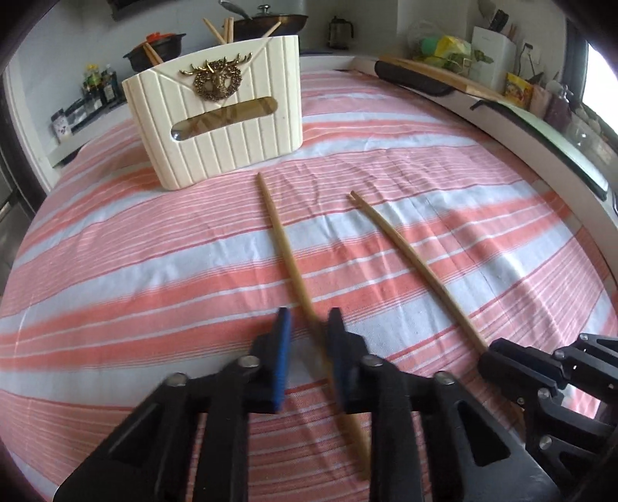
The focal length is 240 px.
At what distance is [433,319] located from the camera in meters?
0.121

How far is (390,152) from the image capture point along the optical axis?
230 mm

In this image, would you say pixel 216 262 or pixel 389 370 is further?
pixel 216 262

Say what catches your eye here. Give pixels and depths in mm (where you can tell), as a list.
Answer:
- knife block (493, 58)
- cream ribbed utensil holder (219, 119): 170 mm
- cutting board (436, 73): 330 mm

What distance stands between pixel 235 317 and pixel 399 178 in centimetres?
18.1

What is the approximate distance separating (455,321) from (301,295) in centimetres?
9.5

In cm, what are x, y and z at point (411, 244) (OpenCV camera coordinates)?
(7.3, -0.8, 15.4)

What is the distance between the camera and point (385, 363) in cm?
7.6

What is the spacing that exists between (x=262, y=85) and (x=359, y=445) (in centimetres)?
25.3

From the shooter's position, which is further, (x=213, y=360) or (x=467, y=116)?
(x=467, y=116)

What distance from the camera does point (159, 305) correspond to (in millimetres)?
130

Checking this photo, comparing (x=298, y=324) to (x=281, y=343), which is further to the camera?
(x=298, y=324)

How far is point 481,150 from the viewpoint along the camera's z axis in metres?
0.250

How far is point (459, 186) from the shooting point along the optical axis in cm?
19.5

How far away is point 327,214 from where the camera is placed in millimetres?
173

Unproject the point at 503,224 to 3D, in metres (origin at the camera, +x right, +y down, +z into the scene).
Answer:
(0.182, -0.029, 0.164)

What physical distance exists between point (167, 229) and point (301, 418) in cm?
16.7

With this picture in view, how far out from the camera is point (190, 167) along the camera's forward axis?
0.191 m
